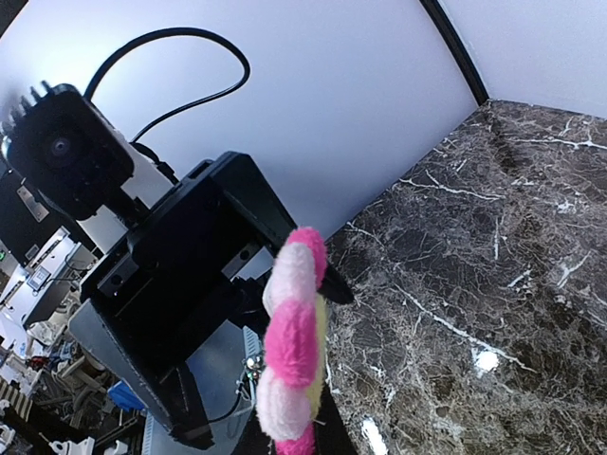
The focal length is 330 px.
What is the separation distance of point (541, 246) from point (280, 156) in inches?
21.40

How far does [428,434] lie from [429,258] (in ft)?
0.94

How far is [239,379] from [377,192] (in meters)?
0.54

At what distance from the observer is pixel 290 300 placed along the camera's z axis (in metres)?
0.06

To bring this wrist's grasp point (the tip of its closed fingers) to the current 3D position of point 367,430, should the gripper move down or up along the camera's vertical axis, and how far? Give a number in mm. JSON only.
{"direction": "down", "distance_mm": 213}

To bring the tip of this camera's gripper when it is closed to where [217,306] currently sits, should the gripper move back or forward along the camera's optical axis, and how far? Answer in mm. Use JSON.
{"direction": "forward", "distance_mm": 74}

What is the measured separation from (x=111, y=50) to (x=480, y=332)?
2.722 ft

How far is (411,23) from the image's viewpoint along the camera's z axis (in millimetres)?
653

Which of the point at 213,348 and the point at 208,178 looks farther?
the point at 213,348

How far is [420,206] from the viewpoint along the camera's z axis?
2.030 ft

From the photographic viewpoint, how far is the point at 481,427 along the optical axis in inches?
10.67

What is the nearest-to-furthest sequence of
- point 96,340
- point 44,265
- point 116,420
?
1. point 96,340
2. point 116,420
3. point 44,265

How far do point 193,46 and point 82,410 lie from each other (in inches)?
118.80

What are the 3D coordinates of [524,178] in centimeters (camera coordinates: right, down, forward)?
(40.1, -8.6, 46.4)

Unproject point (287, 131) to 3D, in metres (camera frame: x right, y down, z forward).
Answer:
(-0.015, -0.212, 0.691)

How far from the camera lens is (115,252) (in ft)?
0.48

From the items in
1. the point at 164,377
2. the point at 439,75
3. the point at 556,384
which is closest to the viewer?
the point at 164,377

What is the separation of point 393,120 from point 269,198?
0.70 m

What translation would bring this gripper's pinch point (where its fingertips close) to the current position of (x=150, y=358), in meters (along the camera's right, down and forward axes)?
(-0.068, 0.009, 0.040)

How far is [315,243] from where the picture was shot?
0.08 meters

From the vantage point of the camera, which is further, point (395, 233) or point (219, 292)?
point (395, 233)

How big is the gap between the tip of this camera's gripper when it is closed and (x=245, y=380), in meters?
0.56

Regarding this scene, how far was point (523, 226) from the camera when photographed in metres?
0.41

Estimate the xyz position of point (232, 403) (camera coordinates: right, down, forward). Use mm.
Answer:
(-119, 337, 555)

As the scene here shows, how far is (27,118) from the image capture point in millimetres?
82

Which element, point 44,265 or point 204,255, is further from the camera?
point 44,265

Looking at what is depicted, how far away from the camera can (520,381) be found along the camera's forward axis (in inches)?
10.85
